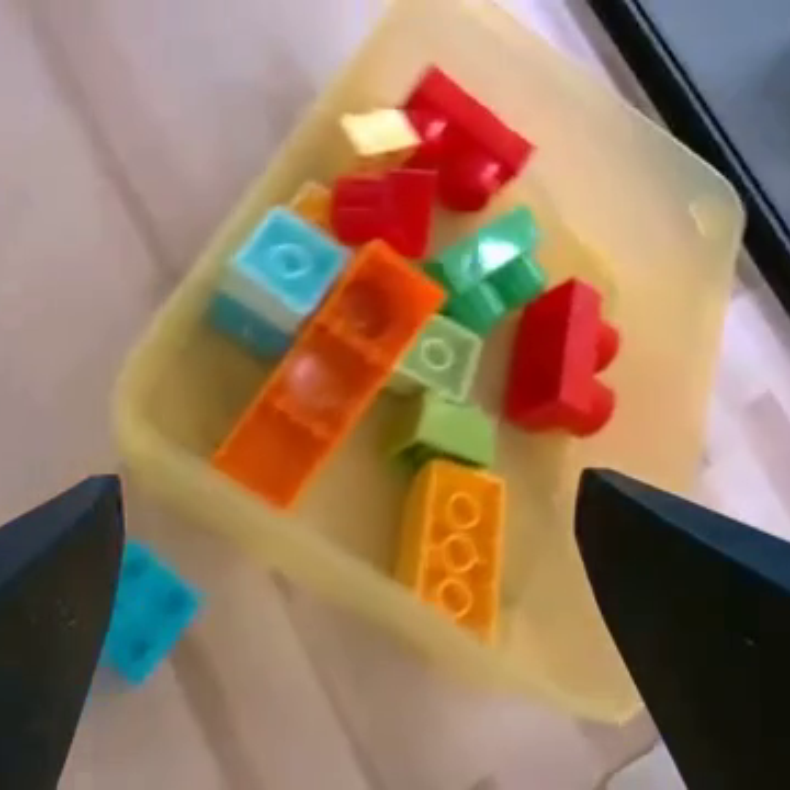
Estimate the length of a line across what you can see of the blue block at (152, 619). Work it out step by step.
Real size ≈ 3.6 cm
Opposite edges: (139, 684), (164, 561)
Size in pixels = √((164 - 139)² + (684 - 561)²) = 126 px
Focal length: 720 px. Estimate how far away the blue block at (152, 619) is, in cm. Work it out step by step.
Depth = focal length · real size / size in pixels = 720 · 3.6 / 126 = 20.6 cm
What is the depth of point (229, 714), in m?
0.235
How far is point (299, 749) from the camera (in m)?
0.238
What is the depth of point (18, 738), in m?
0.074
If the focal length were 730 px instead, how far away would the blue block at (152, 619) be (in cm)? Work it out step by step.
Depth = focal length · real size / size in pixels = 730 · 3.6 / 126 = 20.9 cm
